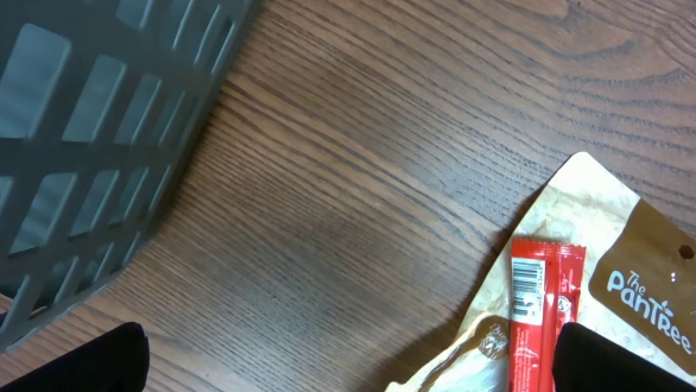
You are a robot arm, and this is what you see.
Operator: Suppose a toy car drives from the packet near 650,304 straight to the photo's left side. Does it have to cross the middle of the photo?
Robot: Yes
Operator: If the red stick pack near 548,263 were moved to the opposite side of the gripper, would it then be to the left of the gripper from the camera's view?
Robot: Yes
